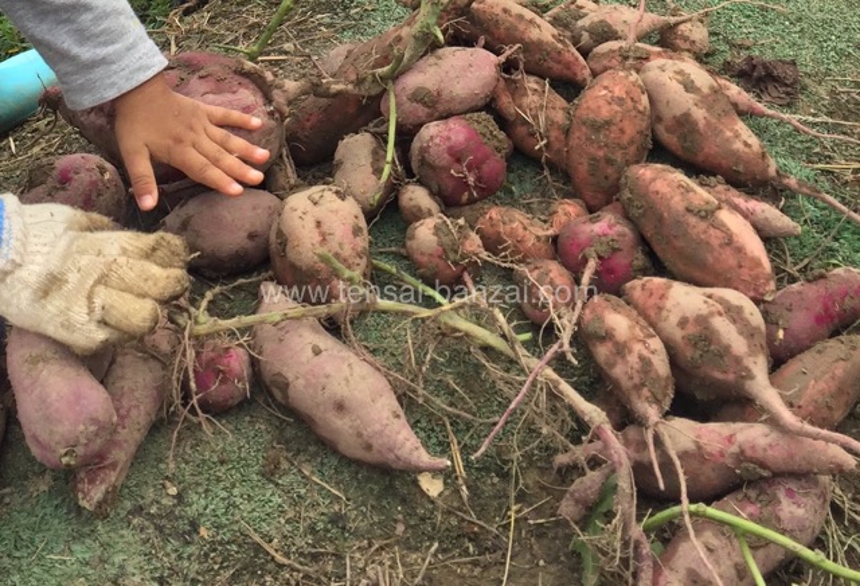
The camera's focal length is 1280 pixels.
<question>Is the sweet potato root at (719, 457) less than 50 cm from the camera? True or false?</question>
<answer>False</answer>
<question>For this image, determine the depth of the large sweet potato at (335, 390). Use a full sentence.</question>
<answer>In this image, the depth of the large sweet potato at (335, 390) is roughly 91.7 cm.</answer>
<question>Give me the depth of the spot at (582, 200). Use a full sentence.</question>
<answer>The distance from the camera to the spot at (582, 200) is 107.8 cm.</answer>
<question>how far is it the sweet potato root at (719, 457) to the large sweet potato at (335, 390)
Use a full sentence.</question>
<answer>The distance separating the sweet potato root at (719, 457) and the large sweet potato at (335, 390) is roughly 27.5 cm.</answer>
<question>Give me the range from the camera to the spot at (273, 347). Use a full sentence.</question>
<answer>The spot at (273, 347) is at a depth of 94.8 cm.</answer>
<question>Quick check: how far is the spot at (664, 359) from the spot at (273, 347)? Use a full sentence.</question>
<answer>The spot at (664, 359) and the spot at (273, 347) are 28.7 cm apart.</answer>
